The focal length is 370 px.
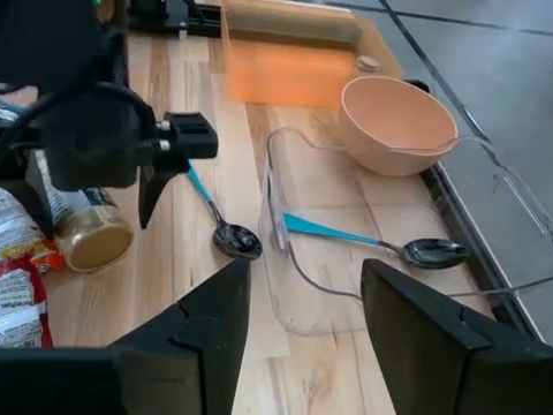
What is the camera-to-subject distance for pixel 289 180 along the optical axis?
0.456 meters

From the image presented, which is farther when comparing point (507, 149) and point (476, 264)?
point (507, 149)

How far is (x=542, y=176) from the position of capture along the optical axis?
203.4cm

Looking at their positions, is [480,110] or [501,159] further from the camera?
[480,110]

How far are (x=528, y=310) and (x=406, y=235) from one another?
0.145m

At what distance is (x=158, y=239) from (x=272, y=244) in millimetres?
115

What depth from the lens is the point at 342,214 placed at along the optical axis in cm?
44.0

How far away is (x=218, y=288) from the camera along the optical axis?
8.2 centimetres

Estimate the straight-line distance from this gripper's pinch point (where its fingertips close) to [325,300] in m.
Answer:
0.269

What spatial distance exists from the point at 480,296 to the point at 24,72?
438 mm

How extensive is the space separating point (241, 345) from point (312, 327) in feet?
0.882

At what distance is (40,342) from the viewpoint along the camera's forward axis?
26.1 cm

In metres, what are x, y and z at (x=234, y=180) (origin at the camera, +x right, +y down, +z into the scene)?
(-0.049, -0.031, 0.437)

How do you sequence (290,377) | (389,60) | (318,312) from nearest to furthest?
(290,377)
(318,312)
(389,60)

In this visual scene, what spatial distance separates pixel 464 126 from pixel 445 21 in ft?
4.786

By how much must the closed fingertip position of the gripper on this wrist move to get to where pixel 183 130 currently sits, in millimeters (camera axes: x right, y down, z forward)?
(-80, -77, 174)

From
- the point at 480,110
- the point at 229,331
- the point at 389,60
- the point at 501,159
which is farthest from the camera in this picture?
the point at 480,110

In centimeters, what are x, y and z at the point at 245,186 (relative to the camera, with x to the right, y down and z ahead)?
(-3.6, -2.5, 43.6)

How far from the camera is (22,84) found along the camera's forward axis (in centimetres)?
16.3

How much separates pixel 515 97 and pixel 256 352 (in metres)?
2.871

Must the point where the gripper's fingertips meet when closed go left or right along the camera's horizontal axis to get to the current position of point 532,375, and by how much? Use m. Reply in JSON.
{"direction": "right", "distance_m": 0.022}

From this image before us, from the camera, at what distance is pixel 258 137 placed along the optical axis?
0.492 meters

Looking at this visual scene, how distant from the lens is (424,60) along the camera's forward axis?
102.09 inches

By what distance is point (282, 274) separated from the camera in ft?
1.226

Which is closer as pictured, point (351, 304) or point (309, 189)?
point (351, 304)

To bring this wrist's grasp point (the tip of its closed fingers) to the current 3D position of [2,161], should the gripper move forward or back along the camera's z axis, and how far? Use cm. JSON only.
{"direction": "forward", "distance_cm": 12.4}

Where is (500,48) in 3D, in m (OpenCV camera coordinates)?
(1.774, -1.254, 2.967)
